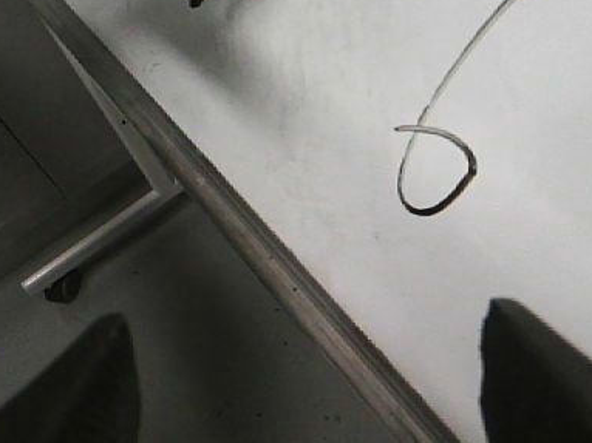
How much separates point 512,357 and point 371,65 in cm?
19.8

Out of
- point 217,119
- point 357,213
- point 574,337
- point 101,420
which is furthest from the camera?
point 217,119

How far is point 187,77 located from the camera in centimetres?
37.4

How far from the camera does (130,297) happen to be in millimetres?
1548

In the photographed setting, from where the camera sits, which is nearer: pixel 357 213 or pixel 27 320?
pixel 357 213

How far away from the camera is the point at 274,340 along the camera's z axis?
4.395 ft

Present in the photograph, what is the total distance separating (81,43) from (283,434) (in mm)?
959

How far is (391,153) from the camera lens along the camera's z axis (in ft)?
0.914

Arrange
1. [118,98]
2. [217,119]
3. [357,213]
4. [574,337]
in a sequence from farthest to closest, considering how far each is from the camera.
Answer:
[118,98] → [217,119] → [357,213] → [574,337]

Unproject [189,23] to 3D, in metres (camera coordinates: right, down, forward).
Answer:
(-0.053, -0.098, 0.369)

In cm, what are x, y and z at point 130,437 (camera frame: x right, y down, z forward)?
(-2.3, 3.0, 11.0)

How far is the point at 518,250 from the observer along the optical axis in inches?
9.59

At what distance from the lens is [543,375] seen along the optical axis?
90 millimetres

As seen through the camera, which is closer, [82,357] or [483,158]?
[82,357]

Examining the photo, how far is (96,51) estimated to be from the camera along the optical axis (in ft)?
1.433

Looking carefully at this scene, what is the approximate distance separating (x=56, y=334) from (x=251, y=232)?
1.361 metres

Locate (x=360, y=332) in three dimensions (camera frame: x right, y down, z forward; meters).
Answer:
(0.025, 0.043, 0.301)

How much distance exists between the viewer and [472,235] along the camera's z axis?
256 millimetres

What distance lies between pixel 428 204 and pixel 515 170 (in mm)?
37

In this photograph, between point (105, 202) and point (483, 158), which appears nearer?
point (483, 158)

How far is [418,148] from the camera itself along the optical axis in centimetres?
26.9

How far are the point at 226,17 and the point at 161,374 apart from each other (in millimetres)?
1196

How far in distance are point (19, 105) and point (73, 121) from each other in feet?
0.351
